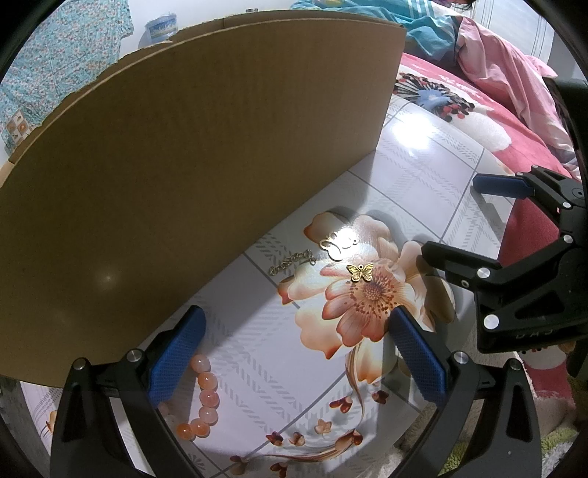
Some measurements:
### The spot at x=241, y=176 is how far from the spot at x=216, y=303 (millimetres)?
69 millimetres.

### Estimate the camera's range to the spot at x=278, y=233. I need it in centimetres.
13.4 centimetres.

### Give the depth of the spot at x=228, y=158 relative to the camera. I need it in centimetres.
7.1 centimetres.

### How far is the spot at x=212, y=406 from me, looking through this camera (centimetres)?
8.8 centimetres.

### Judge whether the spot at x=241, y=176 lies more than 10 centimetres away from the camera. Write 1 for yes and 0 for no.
0

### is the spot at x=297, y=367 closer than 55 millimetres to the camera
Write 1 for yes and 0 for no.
0

